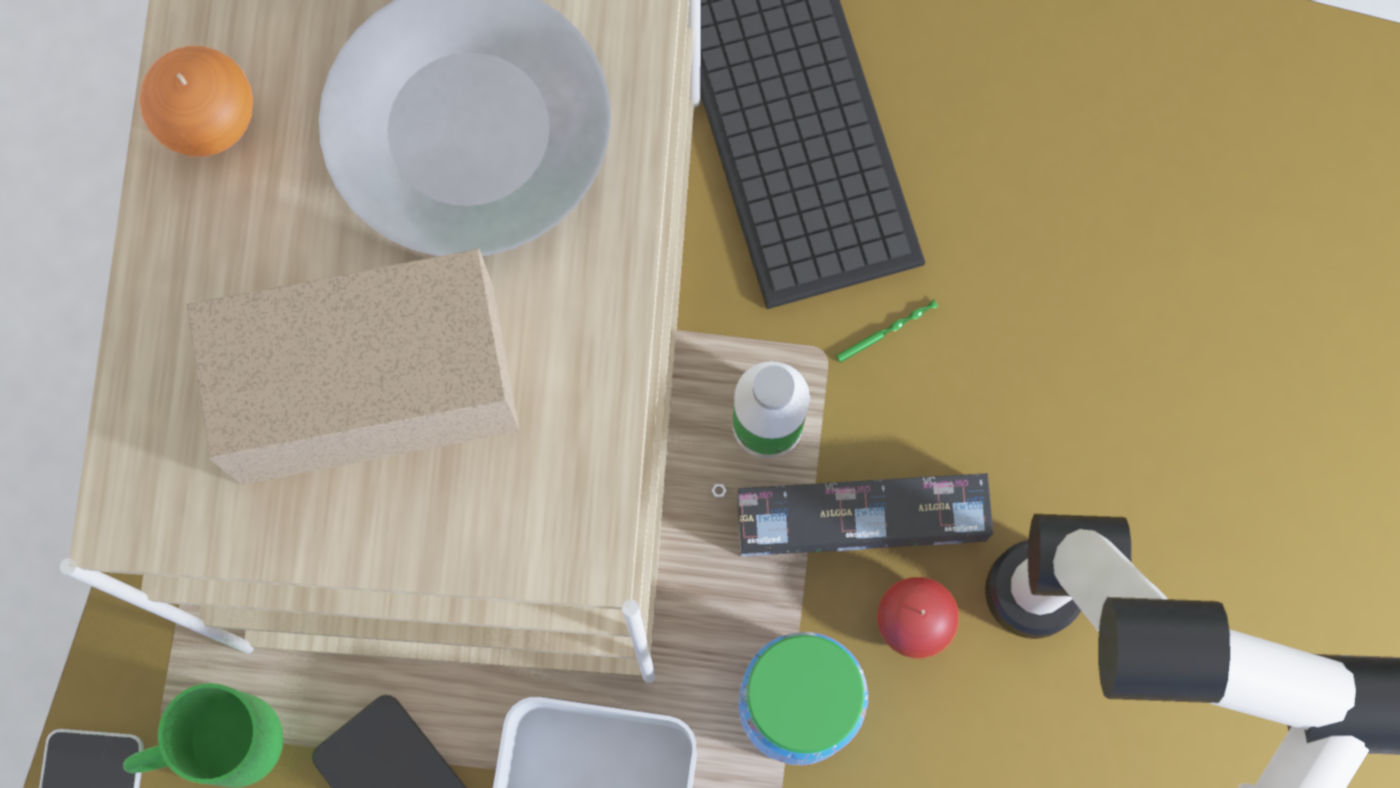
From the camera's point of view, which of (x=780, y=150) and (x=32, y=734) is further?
(x=32, y=734)

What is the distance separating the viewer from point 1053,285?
5.262 ft

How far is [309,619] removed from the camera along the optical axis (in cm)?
138.6

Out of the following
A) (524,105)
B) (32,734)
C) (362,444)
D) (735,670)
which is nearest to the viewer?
(362,444)

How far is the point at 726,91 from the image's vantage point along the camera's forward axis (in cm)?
162.4

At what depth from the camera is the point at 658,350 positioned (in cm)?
127.7

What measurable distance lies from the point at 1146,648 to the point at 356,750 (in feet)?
2.211

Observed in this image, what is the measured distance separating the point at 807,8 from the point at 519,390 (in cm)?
63.2

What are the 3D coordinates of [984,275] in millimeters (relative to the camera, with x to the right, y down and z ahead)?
(225, -94, 1606)

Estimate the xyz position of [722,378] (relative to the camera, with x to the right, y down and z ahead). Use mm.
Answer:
(18, -12, 1586)

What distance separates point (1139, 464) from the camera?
61.91 inches

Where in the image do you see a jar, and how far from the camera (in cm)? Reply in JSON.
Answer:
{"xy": [802, 698], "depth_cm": 142.1}

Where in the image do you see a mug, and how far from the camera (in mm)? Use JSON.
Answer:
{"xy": [214, 738], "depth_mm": 1521}

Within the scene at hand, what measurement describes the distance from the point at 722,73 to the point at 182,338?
0.625 meters

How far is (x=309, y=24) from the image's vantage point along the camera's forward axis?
3.834 feet

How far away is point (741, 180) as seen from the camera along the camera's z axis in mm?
1608

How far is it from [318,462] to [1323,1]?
1694mm

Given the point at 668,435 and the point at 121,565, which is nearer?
the point at 121,565

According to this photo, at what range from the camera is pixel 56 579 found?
2253 millimetres
